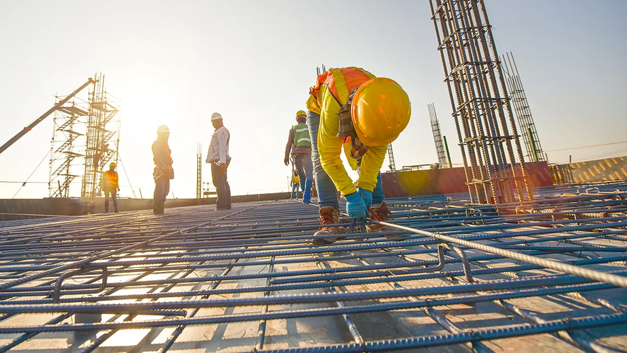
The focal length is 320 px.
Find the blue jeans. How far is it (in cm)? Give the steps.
Position in the image: (323, 177)
Edge pixels: (307, 110), (372, 203)
Size in the image = sqrt((372 - 307)^2 + (203 - 110)^2) = 113 px
True size ≈ 53.5 cm
Distance = focal length * true size / size in the image = 320 * 53.5 / 113 = 151.5 cm
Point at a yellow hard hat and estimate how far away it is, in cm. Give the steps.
Position in the image: (380, 111)
Edge pixels: (372, 145), (387, 78)
Size in the image = sqrt((387 - 372)^2 + (145 - 78)^2) = 69 px
True size ≈ 24.2 cm
Distance = focal length * true size / size in the image = 320 * 24.2 / 69 = 112.2 cm
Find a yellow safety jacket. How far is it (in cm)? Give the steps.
Position in the image: (329, 126)
Edge pixels: (329, 70), (354, 192)
Size in the image = sqrt((354 - 329)^2 + (192 - 70)^2) = 125 px
True size ≈ 52.9 cm
Distance = focal length * true size / size in the image = 320 * 52.9 / 125 = 135.4 cm
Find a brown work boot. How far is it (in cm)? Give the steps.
Position in the image: (384, 218)
Edge pixels: (373, 205), (392, 239)
Size in the image = sqrt((392 - 373)^2 + (239 - 205)^2) = 39 px
True size ≈ 17.9 cm
Distance = focal length * true size / size in the image = 320 * 17.9 / 39 = 146.9 cm
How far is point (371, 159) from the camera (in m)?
1.45
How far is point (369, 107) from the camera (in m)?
1.10
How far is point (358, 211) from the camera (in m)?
1.30
